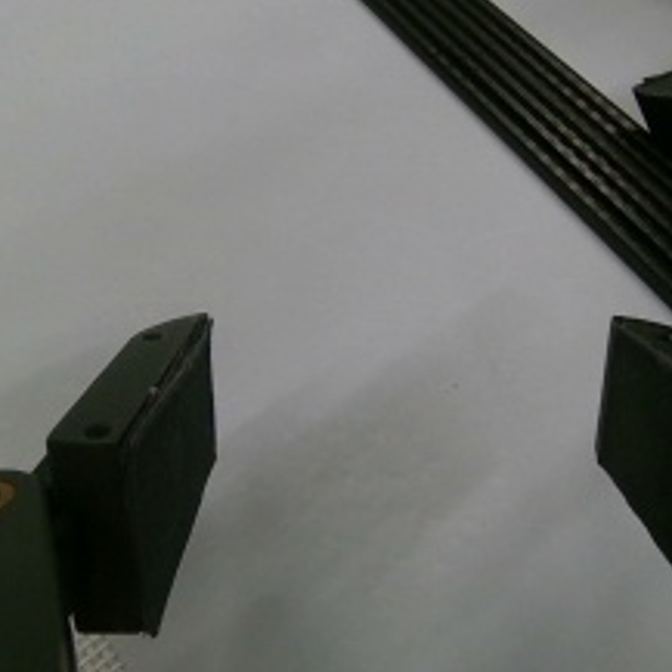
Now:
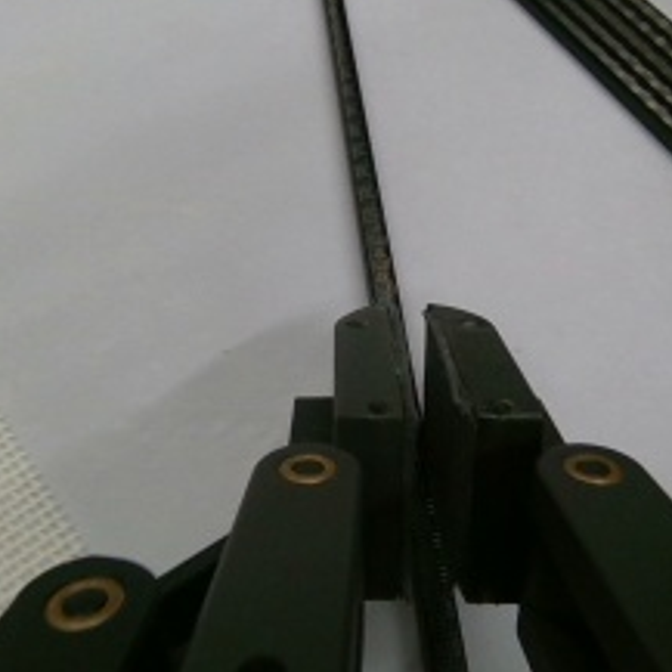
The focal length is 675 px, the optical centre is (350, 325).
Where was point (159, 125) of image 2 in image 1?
[129, 190]
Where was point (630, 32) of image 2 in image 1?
[554, 96]
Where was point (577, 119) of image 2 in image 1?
[509, 175]
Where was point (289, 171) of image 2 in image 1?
[248, 229]
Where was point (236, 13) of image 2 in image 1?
[199, 87]
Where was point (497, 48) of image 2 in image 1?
[436, 112]
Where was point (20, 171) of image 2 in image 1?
[2, 236]
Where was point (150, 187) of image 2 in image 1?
[121, 247]
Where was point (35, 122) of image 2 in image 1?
[16, 190]
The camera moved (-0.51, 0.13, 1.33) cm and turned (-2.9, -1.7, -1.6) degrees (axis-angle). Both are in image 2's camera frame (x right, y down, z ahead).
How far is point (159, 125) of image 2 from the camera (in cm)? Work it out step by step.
Match in image 1: (129, 190)
Lens distortion: small
Without the rotation = (129, 190) rotated by (2.9, 1.7, 1.6) degrees = (153, 150)
Shift in y = 150 − 125 = 25 px
Pixels from centre = 150 − 325 = -175 px
Depth = (focal length × move down − pixels from centre × move ahead) / shift = (675 × 0.13 − (-175) × 1.33) / 25 = (87.75 − (-232.75)) / 25 = 320.5 / 25 = 12.8 cm
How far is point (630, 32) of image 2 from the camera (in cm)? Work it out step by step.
Match in image 1: (554, 96)
Lens distortion: small
Without the rotation = (554, 96) rotated by (2.9, 1.7, 1.6) degrees = (587, 61)
Shift in x = 587 − 630 = -43 px
Pixels from centre = 587 − 350 = 237 px
Depth = (focal length × move right − pixels from centre × move ahead) / shift = (675 × (-0.51) − 237 × 1.33) / (-43) = (-344.25 − 315.21) / (-43) = -659.46 / (-43) = 15.3 cm
